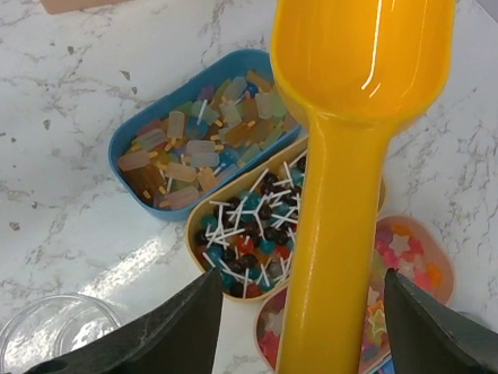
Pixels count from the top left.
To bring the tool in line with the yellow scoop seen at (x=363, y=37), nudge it right.
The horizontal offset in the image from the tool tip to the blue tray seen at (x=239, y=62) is 6.3 cm to the left.
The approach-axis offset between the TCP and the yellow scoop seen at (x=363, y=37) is 7.7 cm.
